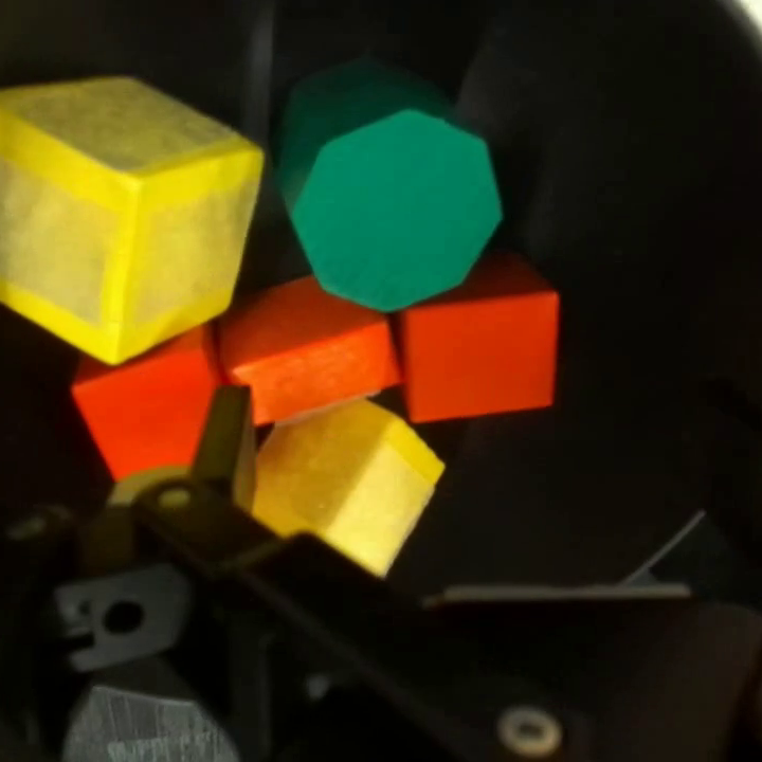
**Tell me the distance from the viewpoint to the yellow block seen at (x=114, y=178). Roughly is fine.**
12 centimetres

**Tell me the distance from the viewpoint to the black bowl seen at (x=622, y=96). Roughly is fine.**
15 centimetres

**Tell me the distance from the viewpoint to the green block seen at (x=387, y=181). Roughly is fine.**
14 centimetres

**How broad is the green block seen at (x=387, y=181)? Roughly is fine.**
4 centimetres

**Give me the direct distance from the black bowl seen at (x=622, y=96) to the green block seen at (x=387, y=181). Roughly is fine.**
5 centimetres

